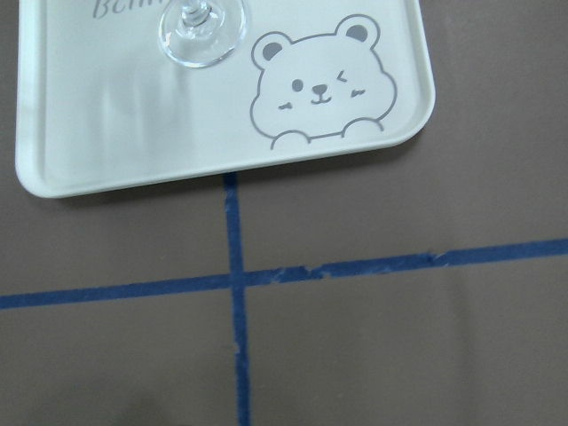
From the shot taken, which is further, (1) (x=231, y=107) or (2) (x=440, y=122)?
(1) (x=231, y=107)

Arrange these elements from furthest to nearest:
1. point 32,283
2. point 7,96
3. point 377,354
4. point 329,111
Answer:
1. point 7,96
2. point 32,283
3. point 329,111
4. point 377,354

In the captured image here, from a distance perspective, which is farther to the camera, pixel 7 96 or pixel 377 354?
pixel 7 96

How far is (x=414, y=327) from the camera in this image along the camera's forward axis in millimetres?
259

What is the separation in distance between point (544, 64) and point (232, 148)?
218 mm

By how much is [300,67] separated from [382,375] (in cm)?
21.7

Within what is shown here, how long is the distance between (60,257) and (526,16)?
37.5cm

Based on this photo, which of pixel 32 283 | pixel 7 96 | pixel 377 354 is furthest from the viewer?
pixel 7 96

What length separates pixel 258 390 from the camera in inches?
10.57

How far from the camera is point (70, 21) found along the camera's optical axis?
341 mm

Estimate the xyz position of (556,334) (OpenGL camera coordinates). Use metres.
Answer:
(0.162, -0.073, -0.245)

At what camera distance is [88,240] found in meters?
0.307

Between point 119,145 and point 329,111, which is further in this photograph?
point 119,145

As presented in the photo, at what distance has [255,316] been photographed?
277 mm

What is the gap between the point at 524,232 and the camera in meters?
0.257

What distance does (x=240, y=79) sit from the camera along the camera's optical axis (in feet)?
1.000

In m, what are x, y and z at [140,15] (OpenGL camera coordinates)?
(-0.116, 0.158, -0.330)

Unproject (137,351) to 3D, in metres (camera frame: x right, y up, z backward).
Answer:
(-0.103, -0.097, -0.287)

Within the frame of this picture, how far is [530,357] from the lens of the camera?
245mm

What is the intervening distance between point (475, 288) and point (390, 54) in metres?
0.168

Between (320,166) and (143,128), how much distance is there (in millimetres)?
138

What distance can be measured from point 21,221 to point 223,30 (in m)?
0.215

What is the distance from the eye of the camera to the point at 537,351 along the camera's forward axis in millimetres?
245
